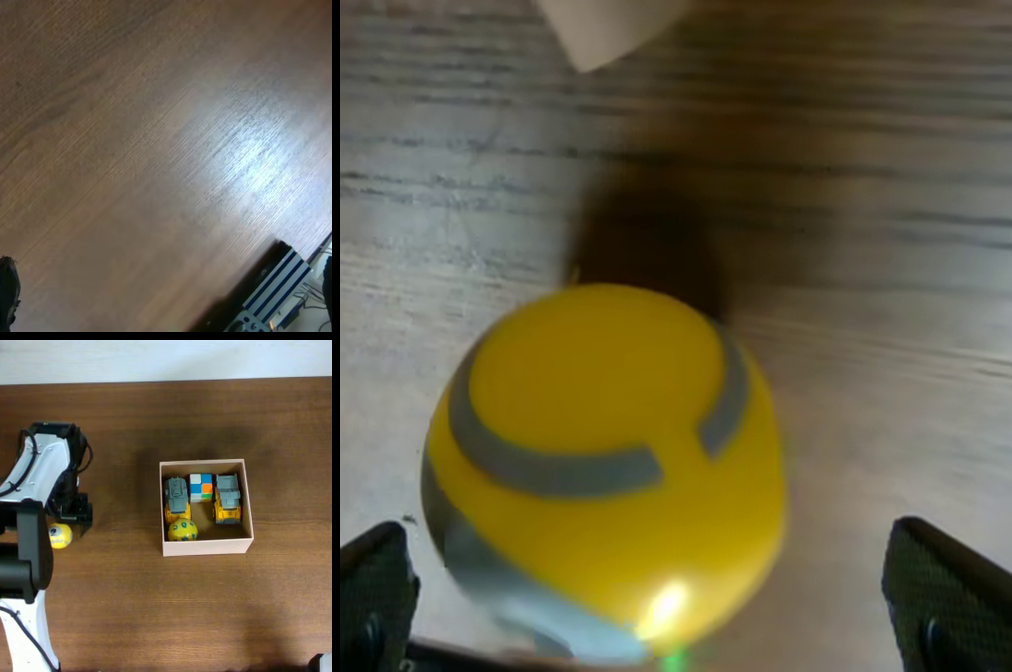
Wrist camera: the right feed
- how far r the fingers from the loose yellow ball at column 608, row 458
Answer in m. Number only.
= 0.029
